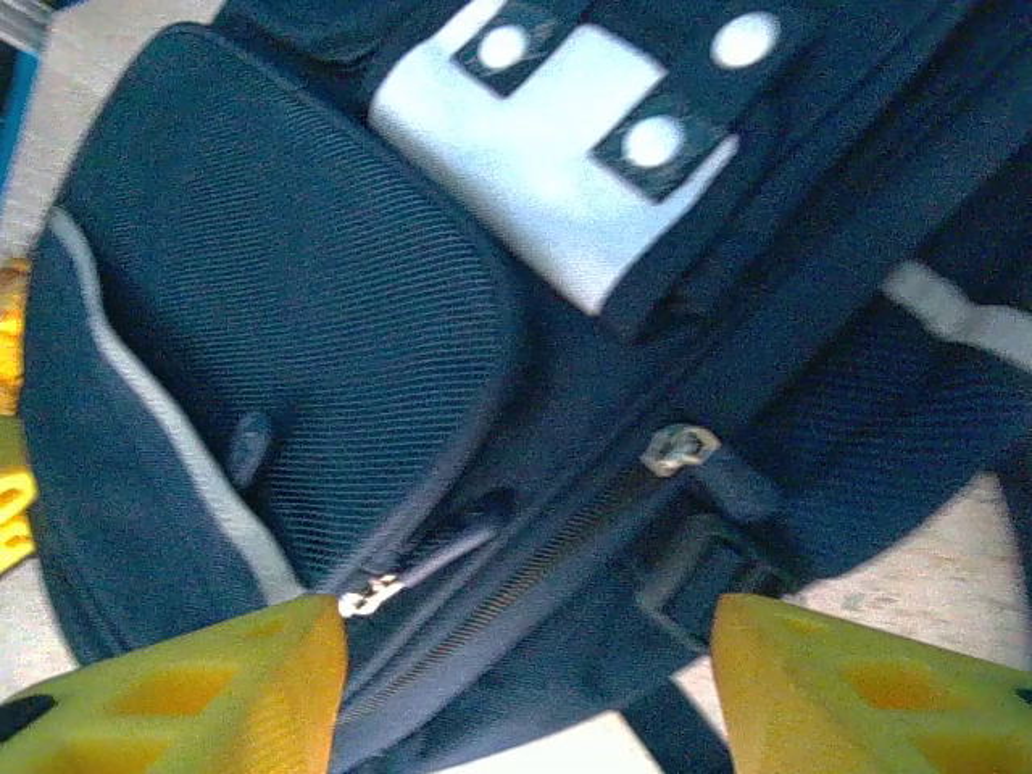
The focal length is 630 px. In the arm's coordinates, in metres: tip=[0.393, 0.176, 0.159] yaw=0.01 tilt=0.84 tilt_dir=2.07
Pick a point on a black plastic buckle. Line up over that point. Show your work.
Black plastic buckle: pixel (707, 560)
Going straight down, the gripper lands at: (669, 599)
Offset right in the image ≈ 0.010 m
Offset up in the image ≈ 0.010 m
Image right, in the arm's axes = (cos(yaw), sin(yaw)) = (cos(0.01), sin(0.01)) = (1.000, 0.010)
Image up, in the arm's axes = (-sin(yaw), cos(yaw)) = (-0.010, 1.000)
Move = offset right × image right + offset up × image up = 0.010 × (1.000, 0.010) + 0.010 × (-0.010, 1.000) = (0.010, 0.010) m
Target = tip + move = (0.393, 0.176) + (0.010, 0.010) = (0.403, 0.186) m
Length of the move = √(0.010² + 0.010²) = 0.014 m
Lined up to begin with (within 0.02 m)? 0.014 < 0.02, so yes
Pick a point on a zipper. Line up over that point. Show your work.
Zipper: pixel (679, 447)
Going straight down, the gripper lands at: (669, 599)
Offset right in the image ≈ 0.010 m
Offset up in the image ≈ 0.035 m
Image right, in the arm's axes = (cos(yaw), sin(yaw)) = (cos(0.01), sin(0.01)) = (1.000, 0.010)
Image up, in the arm's axes = (-sin(yaw), cos(yaw)) = (-0.010, 1.000)
Move = offset right × image right + offset up × image up = 0.010 × (1.000, 0.010) + 0.035 × (-0.010, 1.000) = (0.010, 0.035) m
Target = tip + move = (0.393, 0.176) + (0.010, 0.035) = (0.403, 0.211) m
Length of the move = √(0.010² + 0.035²) = 0.036 m
Lined up to begin with (within 0.02 m)? 0.036 ≥ 0.02, so no
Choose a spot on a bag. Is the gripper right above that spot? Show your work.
Bag: pixel (528, 329)
Going straight down, the gripper lands at: (669, 599)
Offset right in the image ≈ -0.018 m
Offset up in the image ≈ 0.062 m
Image right, in the arm's axes = (cos(yaw), sin(yaw)) = (cos(0.01), sin(0.01)) = (1.000, 0.010)
Image up, in the arm's axes = (-sin(yaw), cos(yaw)) = (-0.010, 1.000)
Move = offset right × image right + offset up × image up = -0.018 × (1.000, 0.010) + 0.062 × (-0.010, 1.000) = (-0.019, 0.062) m
Target = tip + move = (0.393, 0.176) + (-0.019, 0.062) = (0.374, 0.238) m
Length of the move = √((-0.019)² + 0.062²) = 0.065 m
Lined up (within 0.02 m)? 0.065 ≥ 0.02, so no
